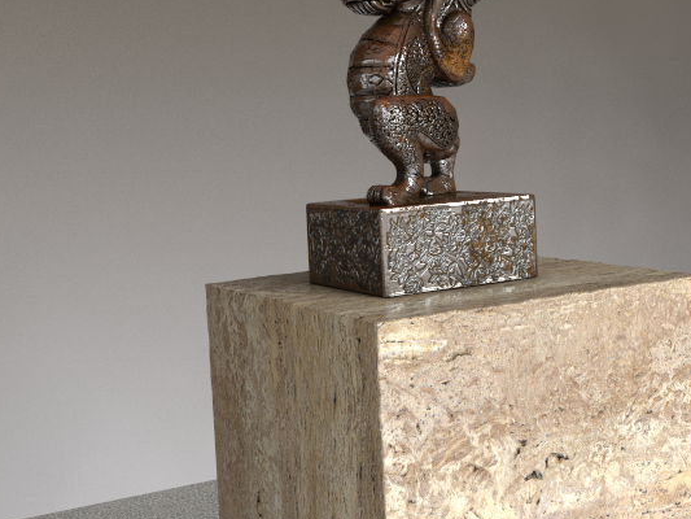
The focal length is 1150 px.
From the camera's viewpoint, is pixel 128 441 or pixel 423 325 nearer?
pixel 423 325

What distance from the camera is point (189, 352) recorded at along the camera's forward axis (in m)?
2.70

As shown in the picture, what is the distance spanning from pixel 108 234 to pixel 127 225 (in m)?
0.05

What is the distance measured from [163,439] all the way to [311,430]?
1829 mm

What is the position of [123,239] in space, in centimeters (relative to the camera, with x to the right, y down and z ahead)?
(-51, -5, 259)

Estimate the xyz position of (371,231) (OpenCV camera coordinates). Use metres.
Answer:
(0.02, -0.02, 0.94)

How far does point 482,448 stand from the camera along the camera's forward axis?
0.88 metres

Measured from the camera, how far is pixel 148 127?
2.60m

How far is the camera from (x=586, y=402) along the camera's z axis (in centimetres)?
93

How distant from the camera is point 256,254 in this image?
9.10 feet

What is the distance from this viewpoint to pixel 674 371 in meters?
0.98

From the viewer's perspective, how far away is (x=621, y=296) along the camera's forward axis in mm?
947

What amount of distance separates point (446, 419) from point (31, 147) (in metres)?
1.80

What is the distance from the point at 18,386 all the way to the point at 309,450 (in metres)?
1.71

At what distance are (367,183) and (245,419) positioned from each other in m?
1.94

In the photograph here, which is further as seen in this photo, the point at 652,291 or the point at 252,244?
the point at 252,244

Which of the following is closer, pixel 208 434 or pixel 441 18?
pixel 441 18

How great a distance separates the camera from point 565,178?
3.27m

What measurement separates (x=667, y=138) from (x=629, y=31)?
0.34m

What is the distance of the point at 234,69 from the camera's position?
2.70 meters

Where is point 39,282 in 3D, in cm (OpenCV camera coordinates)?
(-68, 5, 249)

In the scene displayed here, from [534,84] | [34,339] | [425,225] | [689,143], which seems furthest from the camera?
[689,143]

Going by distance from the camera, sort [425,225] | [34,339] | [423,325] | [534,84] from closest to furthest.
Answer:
[423,325]
[425,225]
[34,339]
[534,84]
